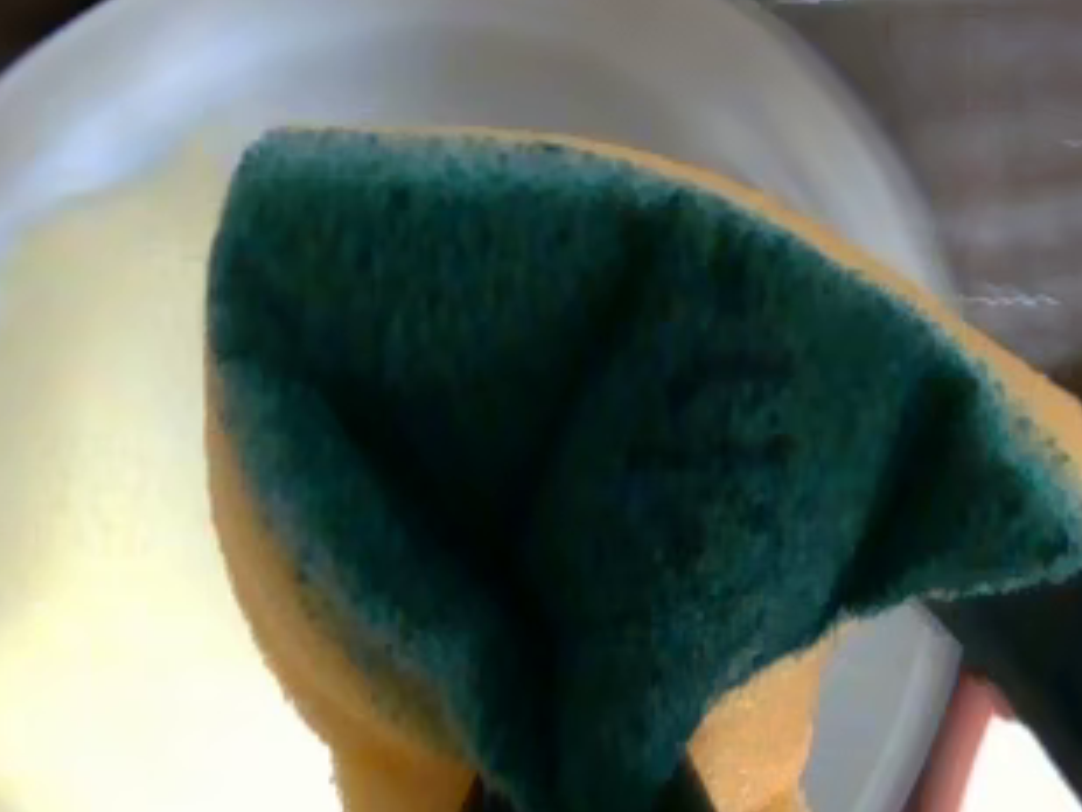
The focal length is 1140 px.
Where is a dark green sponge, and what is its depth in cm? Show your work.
Pixel: (632, 449)
Edge pixels: (314, 582), (820, 255)
Apparent size = √((820 - 314)² + (582 - 255)²) = 602 px
Real size ≈ 4.5 cm
Depth = focal length × real size / apparent size = 1140 × 4.5 / 602 = 8.5 cm
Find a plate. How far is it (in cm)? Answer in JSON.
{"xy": [498, 19], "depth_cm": 17.6}
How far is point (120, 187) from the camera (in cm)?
15.1
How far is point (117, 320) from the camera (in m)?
0.15
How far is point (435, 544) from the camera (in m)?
0.09
